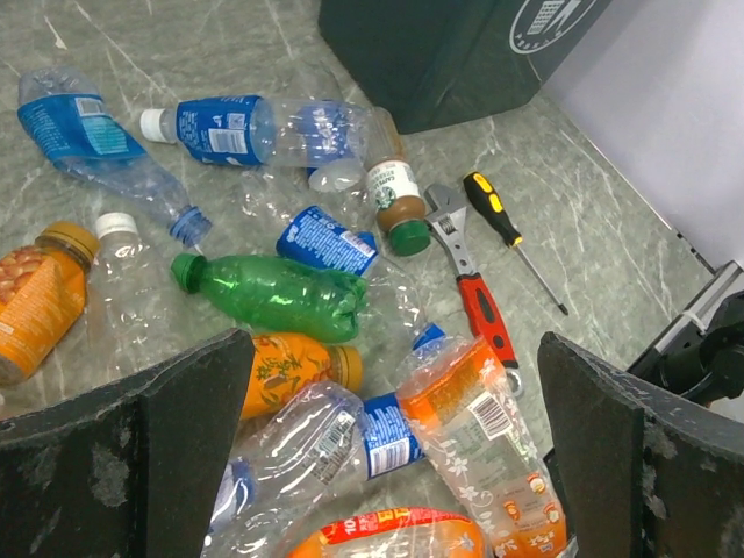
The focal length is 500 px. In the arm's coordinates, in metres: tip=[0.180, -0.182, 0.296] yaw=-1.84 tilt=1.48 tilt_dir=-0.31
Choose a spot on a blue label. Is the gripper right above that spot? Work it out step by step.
Blue label: pixel (390, 437)
Going straight down, the gripper lands at: (276, 485)
Error right in the image ≈ 0.077 m
Error up in the image ≈ 0.040 m
Image right, in the arm's axes = (cos(yaw), sin(yaw)) = (cos(-1.84), sin(-1.84)) = (-0.266, -0.964)
Image up, in the arm's axes = (-sin(yaw), cos(yaw)) = (0.964, -0.266)
Move = error right * image right + error up * image up = 0.077 * (-0.266, -0.964) + 0.040 * (0.964, -0.266) = (0.018, -0.085) m
New position = tip + move = (0.180, -0.182) + (0.018, -0.085) = (0.198, -0.267) m
Length of the move = sqrt(0.018^2 + (-0.085)^2) = 0.087 m
Lined up (within 0.02 m)? 0.087 >= 0.02, so no
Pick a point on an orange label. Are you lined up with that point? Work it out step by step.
Orange label: pixel (481, 431)
Going straight down, the gripper lands at: (276, 485)
Error right in the image ≈ 0.140 m
Error up in the image ≈ 0.045 m
Image right, in the arm's axes = (cos(yaw), sin(yaw)) = (cos(-1.84), sin(-1.84)) = (-0.266, -0.964)
Image up, in the arm's axes = (-sin(yaw), cos(yaw)) = (0.964, -0.266)
Move = error right * image right + error up * image up = 0.140 * (-0.266, -0.964) + 0.045 * (0.964, -0.266) = (0.006, -0.147) m
New position = tip + move = (0.180, -0.182) + (0.006, -0.147) = (0.186, -0.329) m
Length of the move = sqrt(0.006^2 + (-0.147)^2) = 0.147 m
Lined up (within 0.02 m)? 0.147 >= 0.02, so no
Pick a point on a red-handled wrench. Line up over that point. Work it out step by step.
Red-handled wrench: pixel (473, 297)
Going straight down, the gripper lands at: (276, 485)
Error right in the image ≈ 0.176 m
Error up in the image ≈ 0.207 m
Image right, in the arm's axes = (cos(yaw), sin(yaw)) = (cos(-1.84), sin(-1.84)) = (-0.266, -0.964)
Image up, in the arm's axes = (-sin(yaw), cos(yaw)) = (0.964, -0.266)
Move = error right * image right + error up * image up = 0.176 * (-0.266, -0.964) + 0.207 * (0.964, -0.266) = (0.153, -0.225) m
New position = tip + move = (0.180, -0.182) + (0.153, -0.225) = (0.333, -0.407) m
Length of the move = sqrt(0.153^2 + (-0.225)^2) = 0.272 m
Lined up already (within 0.02 m)? 0.272 >= 0.02, so no
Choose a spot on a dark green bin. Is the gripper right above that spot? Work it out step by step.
Dark green bin: pixel (435, 59)
Going straight down, the gripper lands at: (276, 485)
Error right in the image ≈ 0.088 m
Error up in the image ≈ 0.411 m
Image right, in the arm's axes = (cos(yaw), sin(yaw)) = (cos(-1.84), sin(-1.84)) = (-0.266, -0.964)
Image up, in the arm's axes = (-sin(yaw), cos(yaw)) = (0.964, -0.266)
Move = error right * image right + error up * image up = 0.088 * (-0.266, -0.964) + 0.411 * (0.964, -0.266) = (0.373, -0.194) m
New position = tip + move = (0.180, -0.182) + (0.373, -0.194) = (0.553, -0.376) m
Length of the move = sqrt(0.373^2 + (-0.194)^2) = 0.420 m
Lined up (within 0.02 m)? 0.420 >= 0.02, so no
